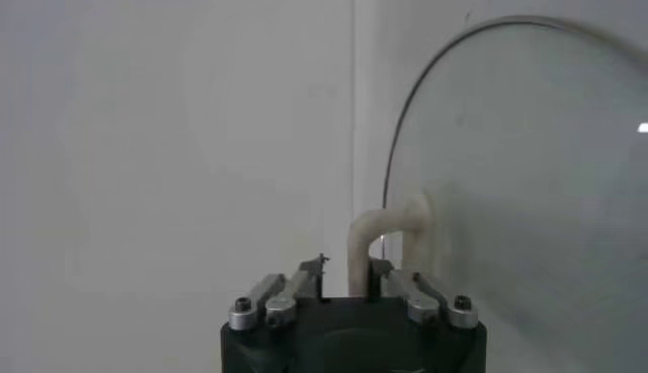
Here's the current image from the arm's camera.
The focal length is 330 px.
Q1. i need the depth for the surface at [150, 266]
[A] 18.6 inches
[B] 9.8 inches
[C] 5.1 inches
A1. A

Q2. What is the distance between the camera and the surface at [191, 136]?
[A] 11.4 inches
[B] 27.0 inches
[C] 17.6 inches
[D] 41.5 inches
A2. C

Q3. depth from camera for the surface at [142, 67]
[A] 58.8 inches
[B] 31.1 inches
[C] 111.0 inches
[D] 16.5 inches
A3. D

